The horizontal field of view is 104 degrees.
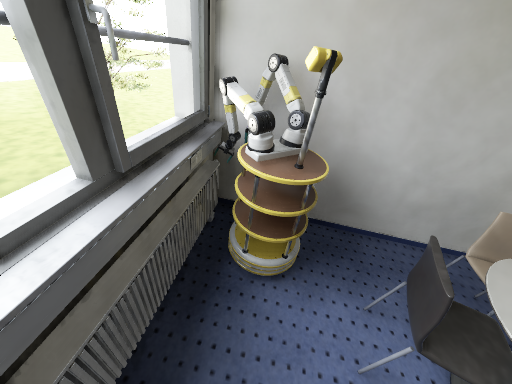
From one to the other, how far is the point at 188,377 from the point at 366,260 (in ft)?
5.315

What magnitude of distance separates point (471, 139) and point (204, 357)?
7.603ft

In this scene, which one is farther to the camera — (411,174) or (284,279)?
(411,174)

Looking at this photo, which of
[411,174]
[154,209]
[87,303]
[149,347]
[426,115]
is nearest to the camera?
[87,303]

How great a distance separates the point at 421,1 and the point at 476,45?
43.8 cm

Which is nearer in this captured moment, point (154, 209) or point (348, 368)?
point (154, 209)

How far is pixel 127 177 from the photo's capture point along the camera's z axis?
0.903m

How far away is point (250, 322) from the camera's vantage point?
1.294m

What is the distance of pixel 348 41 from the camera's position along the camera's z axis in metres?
1.307

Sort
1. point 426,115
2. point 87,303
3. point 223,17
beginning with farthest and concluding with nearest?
point 426,115 > point 223,17 > point 87,303

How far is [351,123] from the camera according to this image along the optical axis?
5.152 feet

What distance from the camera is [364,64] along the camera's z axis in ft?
4.452

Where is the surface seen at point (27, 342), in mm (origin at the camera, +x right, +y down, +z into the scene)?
(-600, 395, 528)

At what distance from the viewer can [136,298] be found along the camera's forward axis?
871mm

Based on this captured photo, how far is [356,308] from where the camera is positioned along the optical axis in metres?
1.467

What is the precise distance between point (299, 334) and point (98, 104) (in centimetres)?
157.1

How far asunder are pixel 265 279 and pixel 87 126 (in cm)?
140.7

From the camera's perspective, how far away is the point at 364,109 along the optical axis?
1.502 metres

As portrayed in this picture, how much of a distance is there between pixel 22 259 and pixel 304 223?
1.358m

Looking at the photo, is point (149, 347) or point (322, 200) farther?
point (322, 200)

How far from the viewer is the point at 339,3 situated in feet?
3.996

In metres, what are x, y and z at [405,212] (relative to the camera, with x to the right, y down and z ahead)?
(1.420, 0.195, 1.911)

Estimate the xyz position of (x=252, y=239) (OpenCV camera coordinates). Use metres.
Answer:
(-0.028, 0.377, 1.599)
